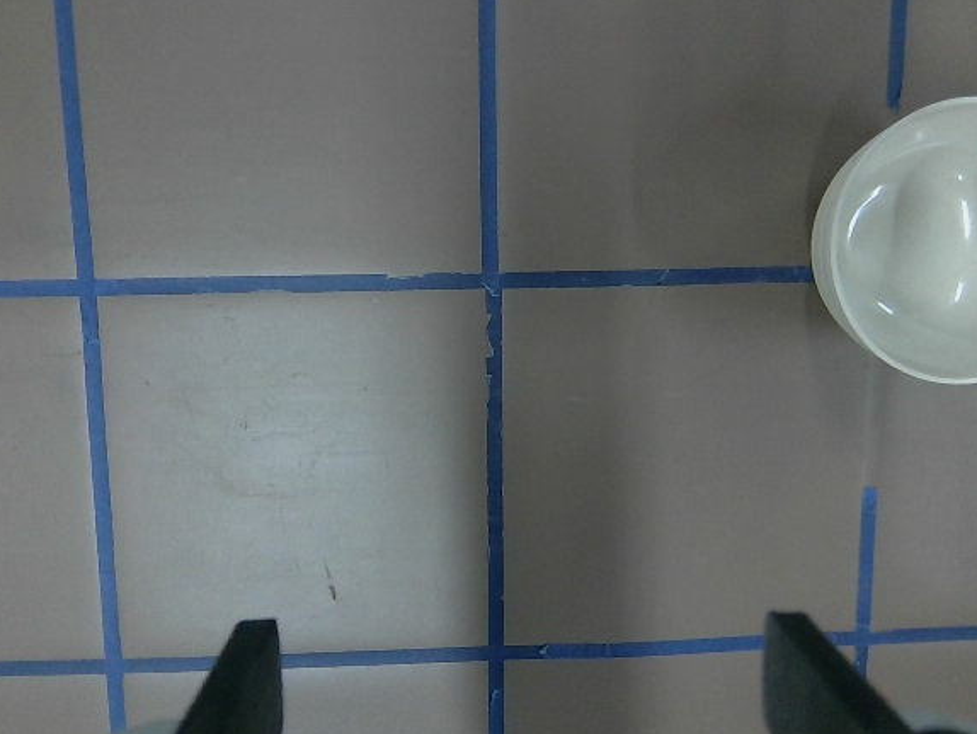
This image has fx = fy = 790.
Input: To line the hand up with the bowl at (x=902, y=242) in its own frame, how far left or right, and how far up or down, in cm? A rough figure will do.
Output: Move the gripper 25 cm to the right and 9 cm up.
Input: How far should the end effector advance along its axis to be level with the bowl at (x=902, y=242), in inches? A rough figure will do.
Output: Still 13 in.
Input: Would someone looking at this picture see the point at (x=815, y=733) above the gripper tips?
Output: No.
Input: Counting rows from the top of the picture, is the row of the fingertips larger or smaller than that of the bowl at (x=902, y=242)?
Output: The row number is larger for the fingertips.
